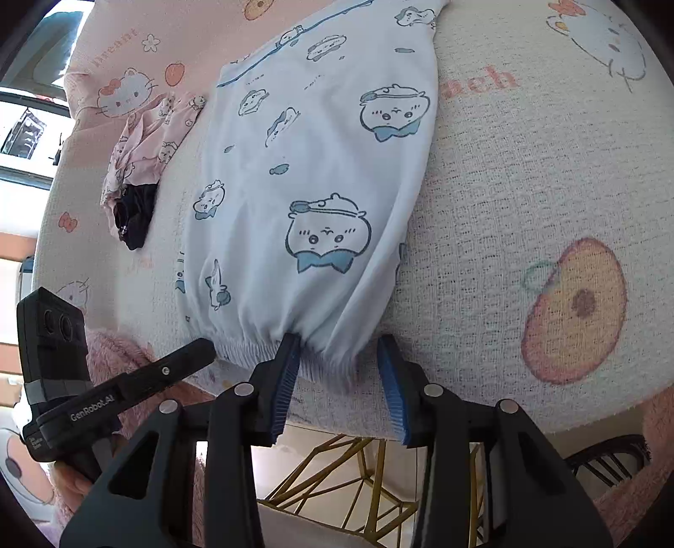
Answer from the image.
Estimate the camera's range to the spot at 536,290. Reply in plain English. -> About 86mm from the camera.
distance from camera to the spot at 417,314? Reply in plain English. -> Roughly 115mm.
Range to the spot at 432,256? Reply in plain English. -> Approximately 113mm.
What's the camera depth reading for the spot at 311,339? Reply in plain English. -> Around 128mm.
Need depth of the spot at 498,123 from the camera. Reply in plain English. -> It's roughly 95mm from the lens.
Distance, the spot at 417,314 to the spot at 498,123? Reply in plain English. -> ~108mm
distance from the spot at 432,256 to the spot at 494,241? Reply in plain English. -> The distance is about 30mm.
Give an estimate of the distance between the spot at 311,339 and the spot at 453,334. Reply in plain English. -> They're about 69mm apart.
